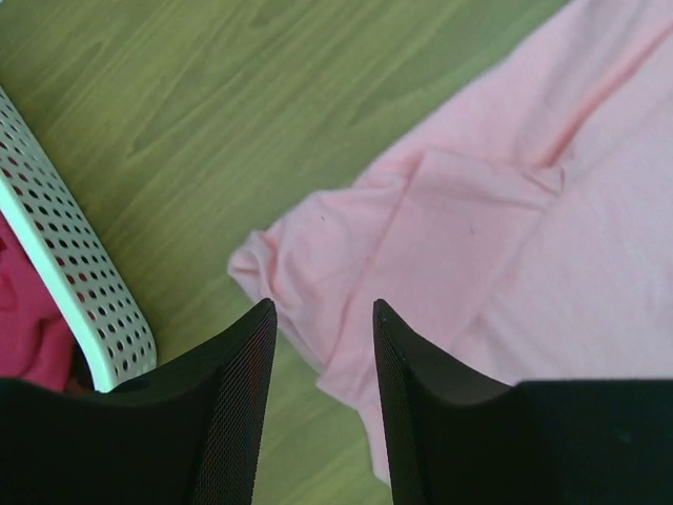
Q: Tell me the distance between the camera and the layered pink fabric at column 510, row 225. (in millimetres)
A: 266 mm
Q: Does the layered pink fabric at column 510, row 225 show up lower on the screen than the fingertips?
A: no
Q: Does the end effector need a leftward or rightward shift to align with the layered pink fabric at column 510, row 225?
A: right
